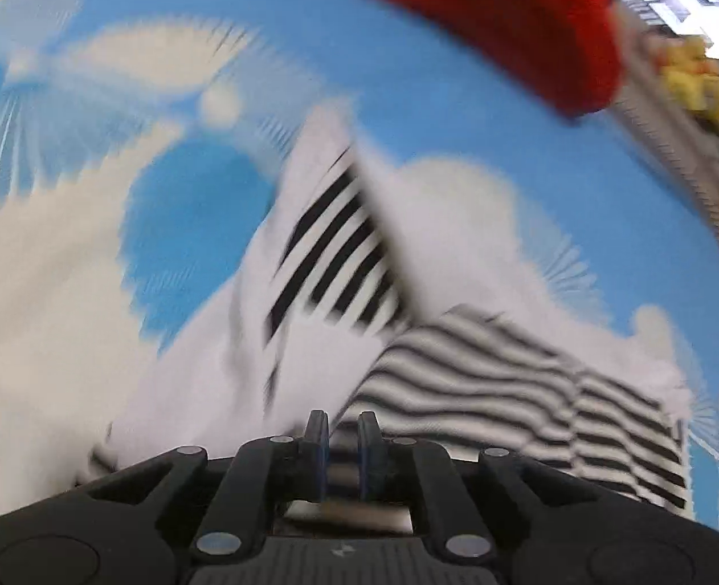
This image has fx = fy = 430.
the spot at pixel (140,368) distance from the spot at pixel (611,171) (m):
0.639
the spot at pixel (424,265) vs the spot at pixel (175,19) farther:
spot at pixel (175,19)
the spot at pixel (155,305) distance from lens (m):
0.169
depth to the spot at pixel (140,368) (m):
0.154
